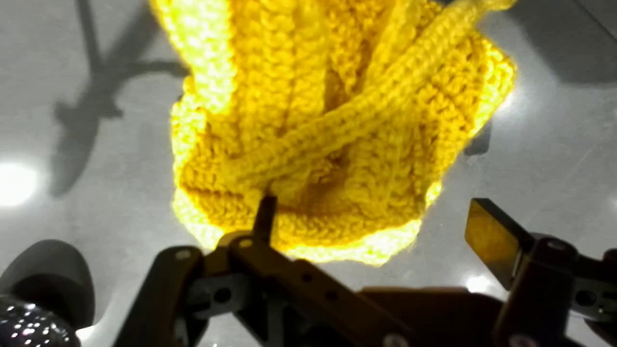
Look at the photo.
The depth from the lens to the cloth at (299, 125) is 0.145 m.
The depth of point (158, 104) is 0.194 m.
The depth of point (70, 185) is 0.203 m.
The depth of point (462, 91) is 0.148 m.
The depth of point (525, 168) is 0.228 m.
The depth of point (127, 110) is 0.193 m.
